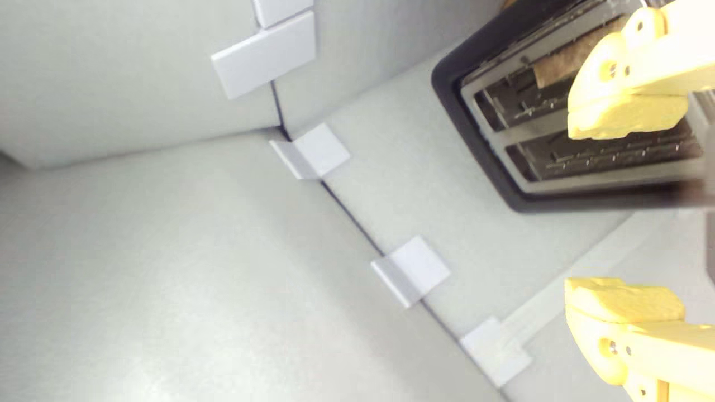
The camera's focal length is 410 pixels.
The range from the camera to point (505, 247) is 21.3 in.
From the lens, point (325, 354) is about 14.4 in away.
The scene depth at point (144, 38) is 14.0 in.
Measured from the camera, point (347, 209) is 21.4 in away.
Straight-line distance, point (57, 116) to point (144, 38): 4.1 in.
Looking through the camera, point (248, 84) is about 18.2 in away.
In the real scene, point (505, 247) and point (347, 209) are separated by 8.3 in, point to point.
Judging by eye, point (454, 311) is 20.1 in from the camera.
